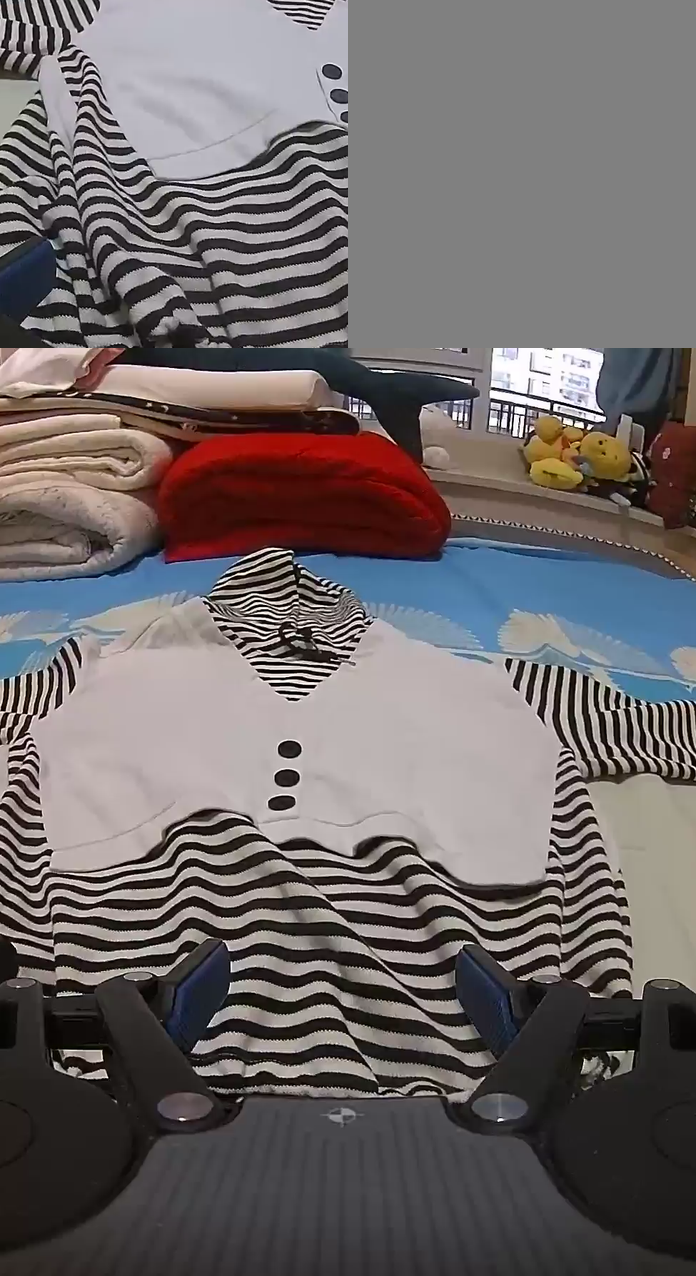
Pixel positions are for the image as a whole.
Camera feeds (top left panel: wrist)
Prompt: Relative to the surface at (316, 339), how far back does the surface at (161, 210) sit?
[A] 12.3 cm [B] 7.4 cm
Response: B

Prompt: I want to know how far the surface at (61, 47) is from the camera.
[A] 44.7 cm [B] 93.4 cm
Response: A

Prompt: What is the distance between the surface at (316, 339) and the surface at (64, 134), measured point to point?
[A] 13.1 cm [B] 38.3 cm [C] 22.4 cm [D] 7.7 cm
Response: C

